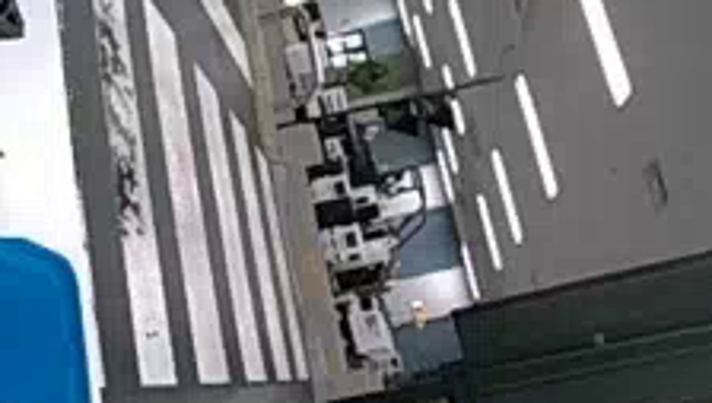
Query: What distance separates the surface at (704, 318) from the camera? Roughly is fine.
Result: Maybe 1.66 m.
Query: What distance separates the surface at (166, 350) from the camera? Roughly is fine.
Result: Maybe 2.96 m.
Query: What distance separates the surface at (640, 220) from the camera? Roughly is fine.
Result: Maybe 4.81 m.
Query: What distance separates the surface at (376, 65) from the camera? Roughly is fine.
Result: Maybe 7.85 m.
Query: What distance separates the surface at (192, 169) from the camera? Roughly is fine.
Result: Maybe 4.03 m.
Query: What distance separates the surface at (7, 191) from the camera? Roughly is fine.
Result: Maybe 0.56 m.
